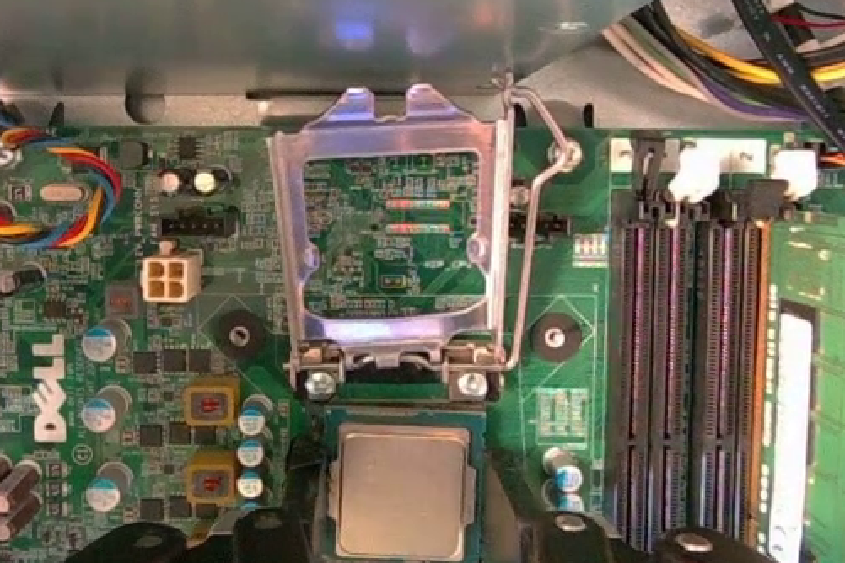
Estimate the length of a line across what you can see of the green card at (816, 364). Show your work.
True size ≈ 7.0 cm
Edges: (805, 553), (825, 213)
Size in the image = √((825 − 805)² + (553 − 213)²) = 341 px
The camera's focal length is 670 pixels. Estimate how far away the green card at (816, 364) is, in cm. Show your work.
Distance = focal length × true size / size in the image = 670 × 7.0 / 341 = 13.8 cm
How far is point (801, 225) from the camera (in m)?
0.137
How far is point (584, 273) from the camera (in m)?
0.160
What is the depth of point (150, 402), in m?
0.162
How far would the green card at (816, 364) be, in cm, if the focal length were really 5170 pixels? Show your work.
Distance = focal length × true size / size in the image = 5170 × 7.0 / 341 = 106.1 cm
